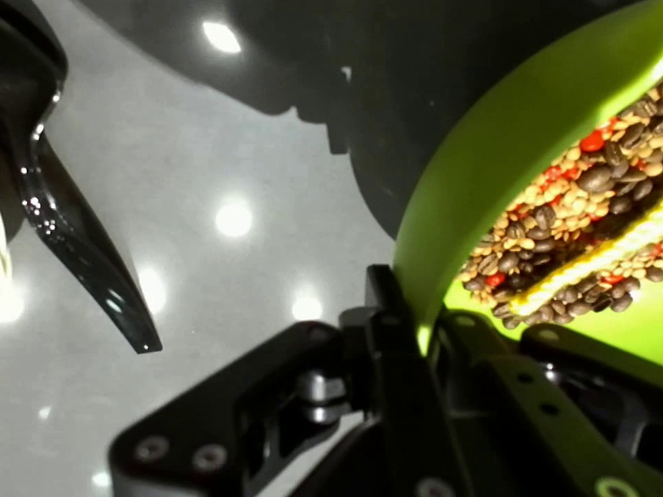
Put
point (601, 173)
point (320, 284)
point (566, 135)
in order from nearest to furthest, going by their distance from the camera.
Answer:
point (566, 135)
point (601, 173)
point (320, 284)

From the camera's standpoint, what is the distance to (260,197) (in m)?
0.25

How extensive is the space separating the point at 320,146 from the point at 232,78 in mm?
50

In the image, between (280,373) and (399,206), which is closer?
(280,373)

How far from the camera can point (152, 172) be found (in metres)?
0.23

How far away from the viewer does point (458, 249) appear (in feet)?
0.39

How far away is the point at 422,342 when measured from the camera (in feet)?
0.43

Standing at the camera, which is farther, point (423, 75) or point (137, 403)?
point (137, 403)

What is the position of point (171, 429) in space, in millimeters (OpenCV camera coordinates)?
(-28, 32, 87)

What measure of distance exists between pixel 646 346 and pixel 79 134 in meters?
0.27

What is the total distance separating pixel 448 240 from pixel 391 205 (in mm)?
138

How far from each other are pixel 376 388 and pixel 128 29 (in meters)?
0.17

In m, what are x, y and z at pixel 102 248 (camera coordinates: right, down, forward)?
(-0.115, 0.000, 0.250)

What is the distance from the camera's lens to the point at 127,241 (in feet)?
0.84

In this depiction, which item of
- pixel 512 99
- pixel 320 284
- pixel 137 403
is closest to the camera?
pixel 512 99

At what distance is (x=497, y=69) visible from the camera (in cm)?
21.8

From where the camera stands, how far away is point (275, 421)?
10.3cm

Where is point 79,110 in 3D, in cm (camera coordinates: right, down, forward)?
(-10.7, -5.9, 21.1)

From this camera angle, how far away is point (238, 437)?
0.292 ft

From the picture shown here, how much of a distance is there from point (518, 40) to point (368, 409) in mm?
169

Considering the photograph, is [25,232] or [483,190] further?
[25,232]

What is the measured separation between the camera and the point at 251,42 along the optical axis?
0.20 meters

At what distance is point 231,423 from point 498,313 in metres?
0.17
